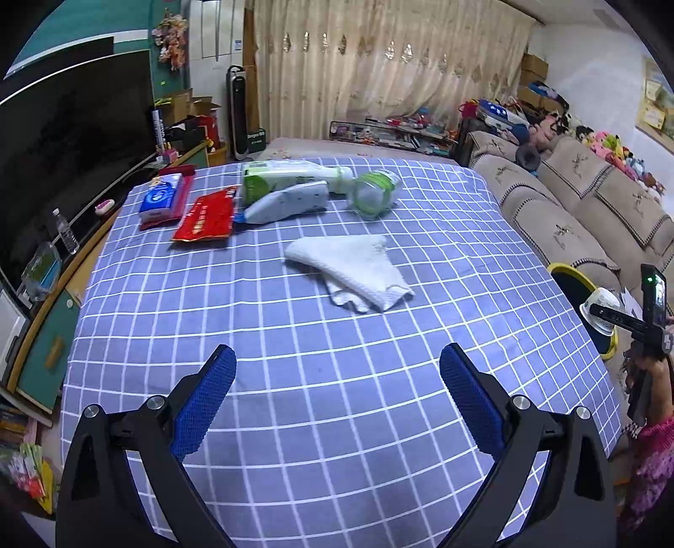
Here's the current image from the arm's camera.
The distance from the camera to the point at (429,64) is 184.4 cm.
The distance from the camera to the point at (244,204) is 33.2 cm.
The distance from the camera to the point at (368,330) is 21.3 cm.
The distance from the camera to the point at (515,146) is 162.3 cm.
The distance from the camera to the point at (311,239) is 26.1 cm.
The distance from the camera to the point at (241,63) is 164.9 cm.
